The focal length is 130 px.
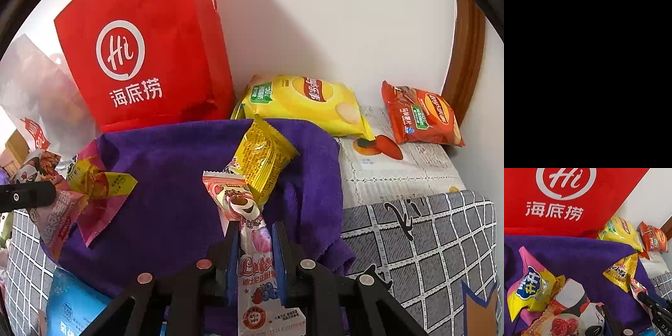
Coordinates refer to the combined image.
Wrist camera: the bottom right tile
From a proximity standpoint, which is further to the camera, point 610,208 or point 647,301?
point 610,208

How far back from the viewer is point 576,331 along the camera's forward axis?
67 millimetres

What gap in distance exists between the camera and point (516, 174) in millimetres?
124

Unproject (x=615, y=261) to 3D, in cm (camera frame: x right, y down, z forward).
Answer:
(6.7, 2.2, 30.8)

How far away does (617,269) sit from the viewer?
0.885 feet

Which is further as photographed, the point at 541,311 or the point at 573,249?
the point at 573,249

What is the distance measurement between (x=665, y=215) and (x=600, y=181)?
49.4cm

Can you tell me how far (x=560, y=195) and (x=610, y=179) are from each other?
8.0cm

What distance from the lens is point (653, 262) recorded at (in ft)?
1.416

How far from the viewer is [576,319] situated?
7.0cm

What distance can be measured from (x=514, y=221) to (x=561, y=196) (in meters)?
0.086

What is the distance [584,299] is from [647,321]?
21.5 cm

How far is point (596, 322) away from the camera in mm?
77

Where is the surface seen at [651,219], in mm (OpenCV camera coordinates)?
(280, -153, 506)

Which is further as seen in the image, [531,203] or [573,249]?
[573,249]

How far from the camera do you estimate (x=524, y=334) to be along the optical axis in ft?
0.191

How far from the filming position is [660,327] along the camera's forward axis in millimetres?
145
